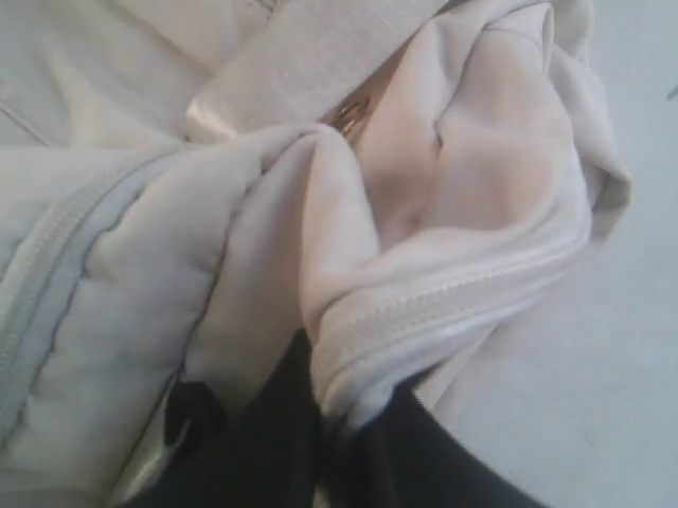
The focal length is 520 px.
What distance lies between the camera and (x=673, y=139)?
21.0cm

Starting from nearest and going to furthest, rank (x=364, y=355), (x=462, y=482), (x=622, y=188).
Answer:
(x=462, y=482) → (x=364, y=355) → (x=622, y=188)

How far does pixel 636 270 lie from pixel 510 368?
6.7 centimetres

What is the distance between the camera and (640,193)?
0.21 metres

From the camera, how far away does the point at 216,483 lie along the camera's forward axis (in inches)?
2.44

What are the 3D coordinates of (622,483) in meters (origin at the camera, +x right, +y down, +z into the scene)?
(0.122, 0.108, 0.226)

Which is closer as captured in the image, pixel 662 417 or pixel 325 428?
pixel 325 428

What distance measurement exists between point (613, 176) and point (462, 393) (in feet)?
0.37

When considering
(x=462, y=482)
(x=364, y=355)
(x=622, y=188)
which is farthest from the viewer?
(x=622, y=188)

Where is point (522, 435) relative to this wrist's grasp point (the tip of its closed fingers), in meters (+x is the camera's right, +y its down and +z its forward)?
(0.083, 0.059, 0.115)

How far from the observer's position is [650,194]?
0.701 ft

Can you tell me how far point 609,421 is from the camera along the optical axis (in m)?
0.23

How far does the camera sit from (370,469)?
2.68 inches

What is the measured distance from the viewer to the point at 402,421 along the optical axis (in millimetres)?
80

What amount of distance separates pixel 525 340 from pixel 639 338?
44 mm

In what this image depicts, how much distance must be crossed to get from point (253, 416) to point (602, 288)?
0.19m

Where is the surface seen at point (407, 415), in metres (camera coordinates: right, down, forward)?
(0.011, 0.029, 0.082)

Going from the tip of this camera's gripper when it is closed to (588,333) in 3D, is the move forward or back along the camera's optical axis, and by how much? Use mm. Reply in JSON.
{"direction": "forward", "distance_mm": 104}

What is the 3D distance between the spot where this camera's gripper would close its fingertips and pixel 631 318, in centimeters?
15.8

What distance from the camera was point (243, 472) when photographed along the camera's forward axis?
65mm

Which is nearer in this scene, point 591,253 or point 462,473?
point 462,473

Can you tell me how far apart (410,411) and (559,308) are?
0.543ft

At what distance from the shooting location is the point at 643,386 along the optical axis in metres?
0.22

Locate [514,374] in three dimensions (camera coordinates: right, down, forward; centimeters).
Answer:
(7.8, 6.3, 23.3)

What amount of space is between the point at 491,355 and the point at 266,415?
0.18m

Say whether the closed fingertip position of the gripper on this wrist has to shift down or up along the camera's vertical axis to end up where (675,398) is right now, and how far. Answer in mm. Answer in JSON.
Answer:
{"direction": "down", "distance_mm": 37}

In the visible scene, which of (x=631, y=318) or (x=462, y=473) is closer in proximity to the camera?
(x=462, y=473)
